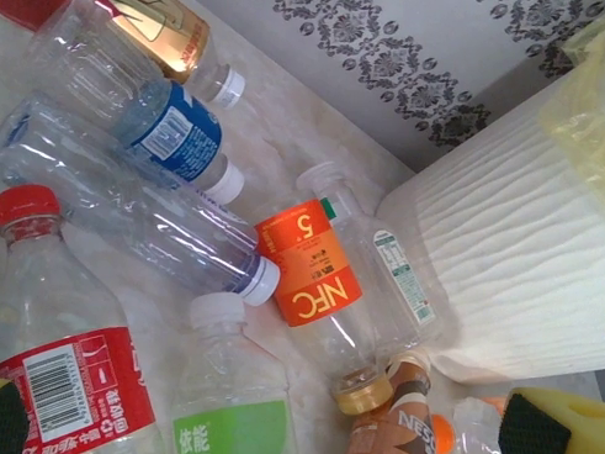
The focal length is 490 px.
Which direction should the orange-labelled bottle seen at (309, 264) be pushed, away from the camera or toward the camera, so it ends up the same distance from the lens as the red-labelled bottle seen at (75, 394)?
toward the camera

Which way would a fan aimed from the red-labelled bottle seen at (75, 394) at the orange-labelled bottle seen at (309, 264) push the air, left or right as seen by the camera?
right

Zoomed in at the bottom of this image and scrolling up, which of the orange-labelled bottle seen at (309, 264) or the green-labelled bottle seen at (235, 449) comes into view first?
the green-labelled bottle

If objects in the photo were listed from top to bottom, which of the orange-labelled bottle seen at (309, 264) or the red-labelled bottle seen at (75, 394) would come earlier?
the orange-labelled bottle

Suppose scene points in front of the lens get negative z values. Which object's z is the maximum of the two, the red-labelled bottle seen at (75, 394) or the orange-labelled bottle seen at (309, 264)?
the red-labelled bottle

Numbering them 1 and 2 from the left in this photo, which gets number 1, the green-labelled bottle seen at (235, 449) or the red-labelled bottle seen at (75, 394)?
the red-labelled bottle

